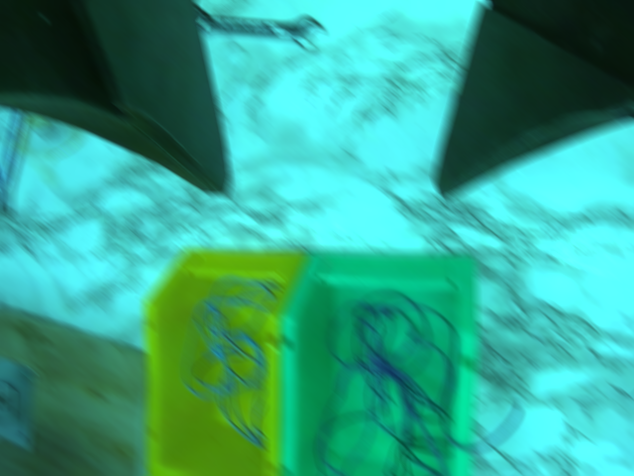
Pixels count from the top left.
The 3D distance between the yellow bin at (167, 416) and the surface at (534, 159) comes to 34 centimetres.
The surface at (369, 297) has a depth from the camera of 31 centimetres.
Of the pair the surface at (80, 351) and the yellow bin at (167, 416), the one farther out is the surface at (80, 351).
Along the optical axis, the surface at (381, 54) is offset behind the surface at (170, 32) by 21 centimetres.
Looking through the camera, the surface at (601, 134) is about 25 centimetres away.
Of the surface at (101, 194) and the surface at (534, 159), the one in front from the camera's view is the surface at (534, 159).
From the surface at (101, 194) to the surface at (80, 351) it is 18 centimetres.
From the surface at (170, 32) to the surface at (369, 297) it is 25 centimetres.
